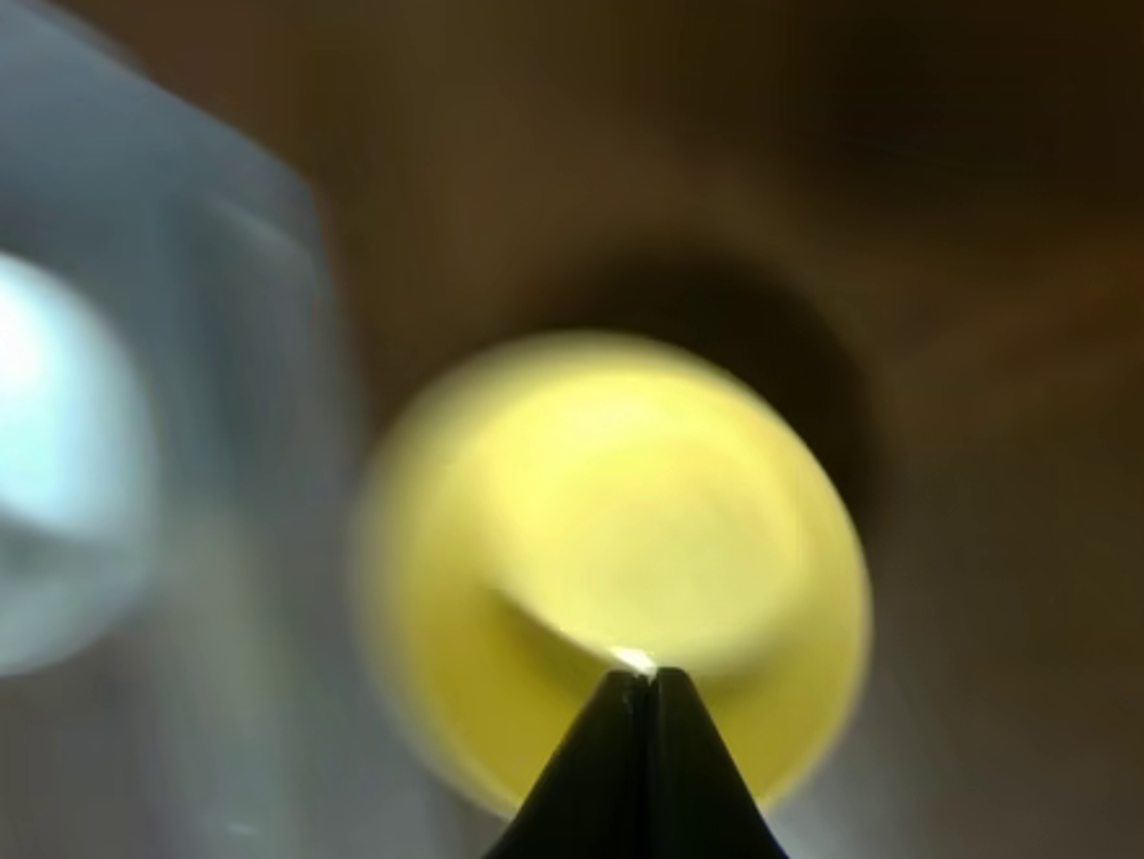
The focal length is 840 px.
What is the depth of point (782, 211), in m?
0.26
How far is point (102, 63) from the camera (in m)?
0.31
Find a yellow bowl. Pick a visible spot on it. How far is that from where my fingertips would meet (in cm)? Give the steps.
Where the fingertips would meet: pixel (634, 739), depth: about 9.5 cm
Yellow bowl: pixel (605, 522), depth: about 26.6 cm
Ahead = object depth - fingertip depth = 26.6 - 9.5 = 17.1 cm
Right of the fingertips: about -0.9 cm
Down from the fingertips: about -0.6 cm
Total distance = sqrt(ahead^2 + right^2 + down^2) = sqrt(17.1^2 + (-0.9)^2 + (-0.6)^2) = 17.1 cm
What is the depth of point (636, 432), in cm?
26.4
